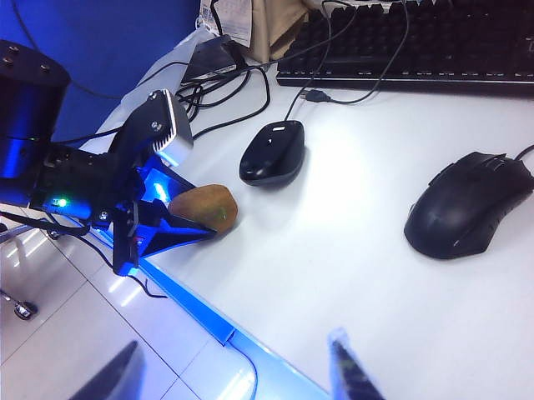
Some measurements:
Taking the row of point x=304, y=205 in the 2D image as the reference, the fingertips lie below it.
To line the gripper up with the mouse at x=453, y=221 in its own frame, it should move 15 cm to the right and 9 cm down.
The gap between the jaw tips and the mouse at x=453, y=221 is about 26 cm.
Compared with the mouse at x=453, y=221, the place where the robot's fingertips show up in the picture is lower.
